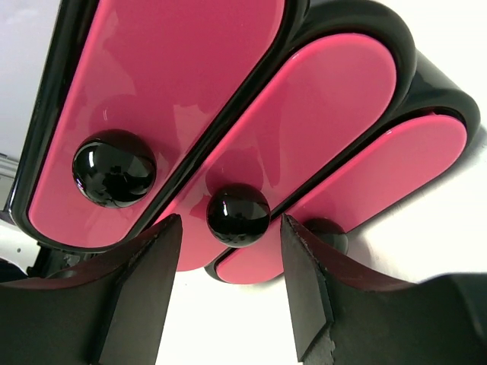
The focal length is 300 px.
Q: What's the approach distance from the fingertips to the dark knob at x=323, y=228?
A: 7 mm
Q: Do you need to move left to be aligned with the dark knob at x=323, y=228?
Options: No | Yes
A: No
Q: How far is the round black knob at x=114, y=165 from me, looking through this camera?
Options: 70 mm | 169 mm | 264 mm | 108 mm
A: 108 mm
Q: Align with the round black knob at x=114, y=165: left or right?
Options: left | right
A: left
